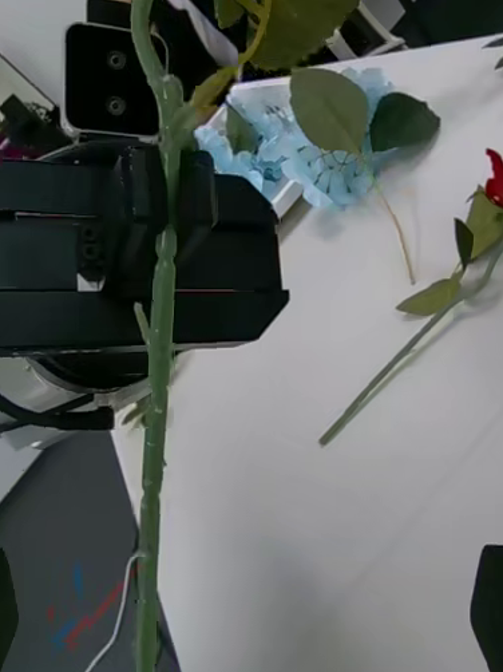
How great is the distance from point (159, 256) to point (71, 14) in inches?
94.97

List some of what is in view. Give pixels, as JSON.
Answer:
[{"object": "hanging stem", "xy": [158, 433]}]

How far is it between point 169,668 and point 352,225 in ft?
4.440

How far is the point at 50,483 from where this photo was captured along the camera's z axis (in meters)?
2.528

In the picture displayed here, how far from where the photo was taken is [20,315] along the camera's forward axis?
168 mm

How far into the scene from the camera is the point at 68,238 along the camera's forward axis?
0.179 meters

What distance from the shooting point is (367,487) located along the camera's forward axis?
41.9 cm

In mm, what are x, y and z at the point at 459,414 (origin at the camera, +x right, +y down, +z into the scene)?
(153, 57, 398)

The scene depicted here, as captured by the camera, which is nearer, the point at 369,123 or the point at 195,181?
the point at 195,181

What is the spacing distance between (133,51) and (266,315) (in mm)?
122

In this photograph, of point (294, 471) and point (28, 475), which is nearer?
point (294, 471)

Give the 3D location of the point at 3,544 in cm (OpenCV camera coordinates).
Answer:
(-118.5, 99.2, 251.5)

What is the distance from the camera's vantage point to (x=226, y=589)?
18.22 inches

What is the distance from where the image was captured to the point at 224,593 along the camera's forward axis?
46.1 centimetres

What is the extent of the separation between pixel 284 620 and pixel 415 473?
0.148m

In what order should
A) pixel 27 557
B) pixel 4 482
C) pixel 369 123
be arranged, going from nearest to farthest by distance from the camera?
pixel 369 123 < pixel 27 557 < pixel 4 482

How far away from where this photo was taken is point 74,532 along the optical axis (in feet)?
7.008

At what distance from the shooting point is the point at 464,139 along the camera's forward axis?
565 mm
